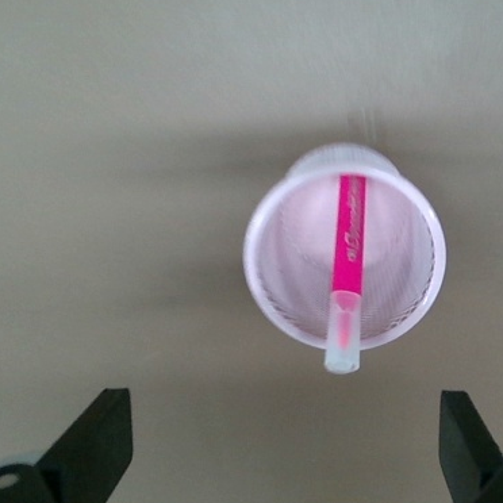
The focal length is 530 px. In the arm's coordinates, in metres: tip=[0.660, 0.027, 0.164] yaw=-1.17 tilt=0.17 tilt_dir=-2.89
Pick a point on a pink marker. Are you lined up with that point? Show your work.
Pink marker: pixel (345, 303)
Spot straight below the gripper: (310, 239)
Offset right in the image ≈ 0.019 m
Offset up in the image ≈ -0.006 m
Image right, in the arm's axes = (cos(yaw), sin(yaw)) = (cos(-1.17), sin(-1.17)) = (0.390, -0.921)
Image up, in the arm's axes = (-sin(yaw), cos(yaw)) = (0.921, 0.390)
Move = offset right · image right + offset up · image up = 0.019 · (0.390, -0.921) + (-0.006) · (0.921, 0.390) = (0.002, -0.020) m
Goal = tip + move = (0.660, 0.027) + (0.002, -0.020) = (0.662, 0.007) m
Length of the move = √(0.002² + (-0.020)²) = 0.02010 m
Lined up (within 0.02 m)? 0.02010 ≥ 0.02, so no
